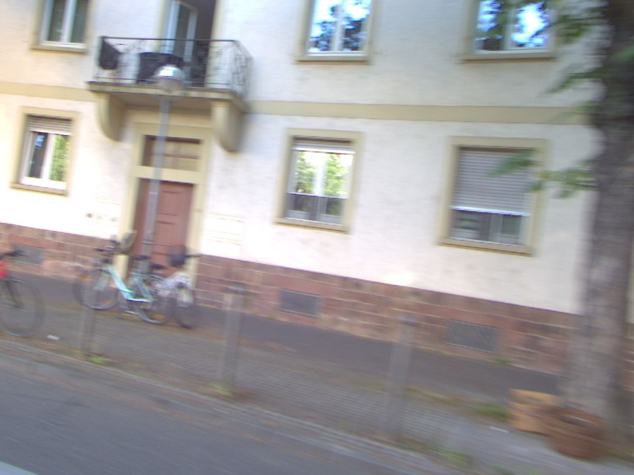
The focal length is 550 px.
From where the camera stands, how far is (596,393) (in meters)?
5.57

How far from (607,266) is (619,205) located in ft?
1.88

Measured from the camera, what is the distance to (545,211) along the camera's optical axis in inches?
359

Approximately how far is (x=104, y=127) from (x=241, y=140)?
286 cm

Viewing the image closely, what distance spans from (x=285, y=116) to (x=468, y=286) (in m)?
4.48

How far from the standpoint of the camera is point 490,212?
9.54m

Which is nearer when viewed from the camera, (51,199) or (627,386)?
(627,386)

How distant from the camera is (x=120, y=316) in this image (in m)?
8.25

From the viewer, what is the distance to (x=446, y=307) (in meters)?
9.46

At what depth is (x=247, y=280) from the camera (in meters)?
10.5

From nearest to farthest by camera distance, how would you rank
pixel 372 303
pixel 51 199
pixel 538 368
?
pixel 538 368 → pixel 372 303 → pixel 51 199

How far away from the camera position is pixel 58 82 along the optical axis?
11.6m

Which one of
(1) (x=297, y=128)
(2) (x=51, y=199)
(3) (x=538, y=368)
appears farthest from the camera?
(2) (x=51, y=199)

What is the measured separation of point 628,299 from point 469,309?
383cm

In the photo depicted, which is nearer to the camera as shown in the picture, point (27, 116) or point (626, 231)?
point (626, 231)

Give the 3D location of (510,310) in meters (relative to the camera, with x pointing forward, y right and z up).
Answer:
(9.12, 3.01, -1.11)

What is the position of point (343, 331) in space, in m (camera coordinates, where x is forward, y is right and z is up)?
(9.95, 0.46, -1.62)

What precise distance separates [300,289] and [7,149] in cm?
732

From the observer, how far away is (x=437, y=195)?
9713 millimetres

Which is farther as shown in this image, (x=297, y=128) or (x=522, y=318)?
(x=297, y=128)

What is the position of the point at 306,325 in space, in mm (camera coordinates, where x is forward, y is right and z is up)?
(10083, -212, -1547)

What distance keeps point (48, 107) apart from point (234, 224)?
16.6 ft

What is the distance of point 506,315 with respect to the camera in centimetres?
915
